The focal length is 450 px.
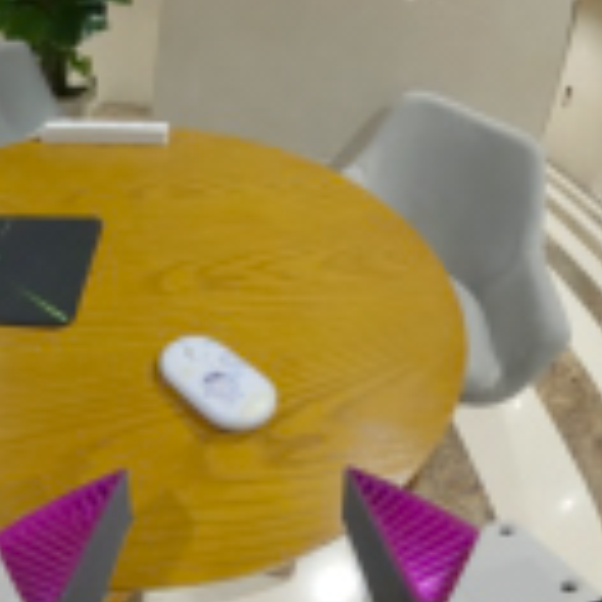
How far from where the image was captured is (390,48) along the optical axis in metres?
1.185

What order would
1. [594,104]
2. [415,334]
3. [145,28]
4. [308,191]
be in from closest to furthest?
1. [415,334]
2. [308,191]
3. [145,28]
4. [594,104]

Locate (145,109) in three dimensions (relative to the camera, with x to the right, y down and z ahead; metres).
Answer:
(-1.309, -1.688, 3.479)

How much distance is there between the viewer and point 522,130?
1.489 m

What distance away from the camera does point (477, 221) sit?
1.203 metres

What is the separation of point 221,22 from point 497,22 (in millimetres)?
927

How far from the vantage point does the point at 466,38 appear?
120.7 cm

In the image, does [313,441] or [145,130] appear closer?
[313,441]

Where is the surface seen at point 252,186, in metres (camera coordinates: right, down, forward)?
(-0.072, -0.177, 0.672)

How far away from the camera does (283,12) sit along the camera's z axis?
1.044 m

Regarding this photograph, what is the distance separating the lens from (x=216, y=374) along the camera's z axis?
1.117 ft

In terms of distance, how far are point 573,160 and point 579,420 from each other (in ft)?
18.803

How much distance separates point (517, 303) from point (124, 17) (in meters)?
3.738

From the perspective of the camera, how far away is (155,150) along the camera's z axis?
0.717 m

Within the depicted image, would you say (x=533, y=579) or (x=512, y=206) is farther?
(x=512, y=206)

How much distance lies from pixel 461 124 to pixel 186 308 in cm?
107.2

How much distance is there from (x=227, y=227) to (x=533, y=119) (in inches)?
59.00

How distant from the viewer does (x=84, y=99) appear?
5.706ft

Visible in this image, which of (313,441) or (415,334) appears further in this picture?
(415,334)

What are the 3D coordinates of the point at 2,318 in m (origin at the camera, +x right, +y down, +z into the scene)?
(-0.277, 0.016, 0.351)

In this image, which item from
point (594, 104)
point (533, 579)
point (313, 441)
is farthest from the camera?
point (594, 104)

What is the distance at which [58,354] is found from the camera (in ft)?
1.121

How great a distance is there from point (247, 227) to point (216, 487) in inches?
14.15
